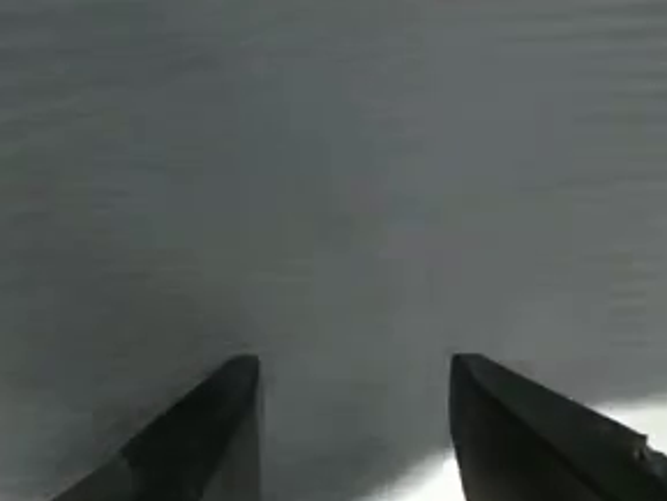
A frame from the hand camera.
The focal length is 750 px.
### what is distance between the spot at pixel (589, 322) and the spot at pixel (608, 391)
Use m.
0.030

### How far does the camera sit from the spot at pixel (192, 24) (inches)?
4.0

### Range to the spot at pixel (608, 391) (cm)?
20.2

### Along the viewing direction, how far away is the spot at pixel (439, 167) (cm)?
13.5

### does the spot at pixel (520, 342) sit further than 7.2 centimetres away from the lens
Yes.

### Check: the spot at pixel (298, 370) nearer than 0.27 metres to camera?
Yes.

